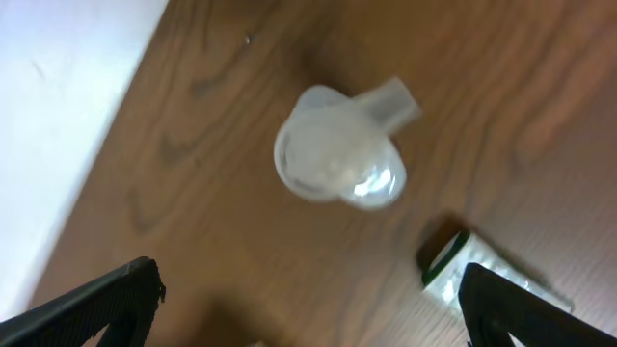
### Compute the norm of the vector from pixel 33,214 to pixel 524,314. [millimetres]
434 millimeters.

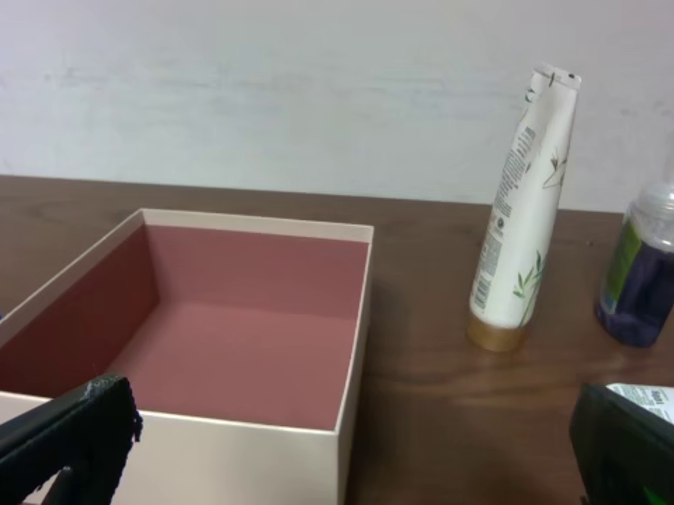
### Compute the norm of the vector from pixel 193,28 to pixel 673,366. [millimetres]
578 millimeters.

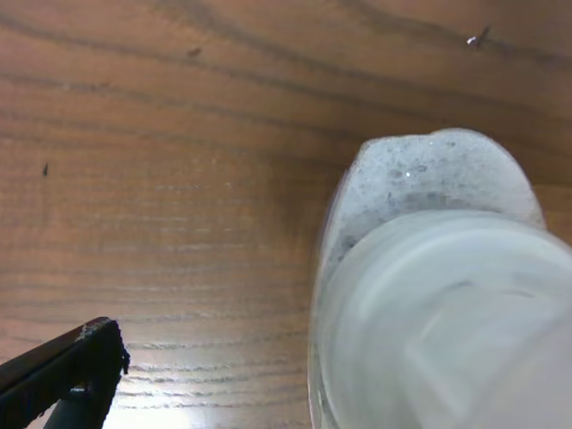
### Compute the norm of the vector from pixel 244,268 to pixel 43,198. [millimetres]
99 millimeters.

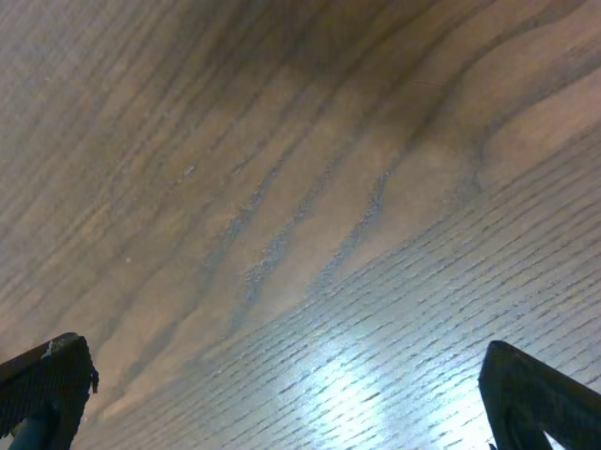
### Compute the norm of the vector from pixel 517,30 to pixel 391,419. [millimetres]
161 millimeters.

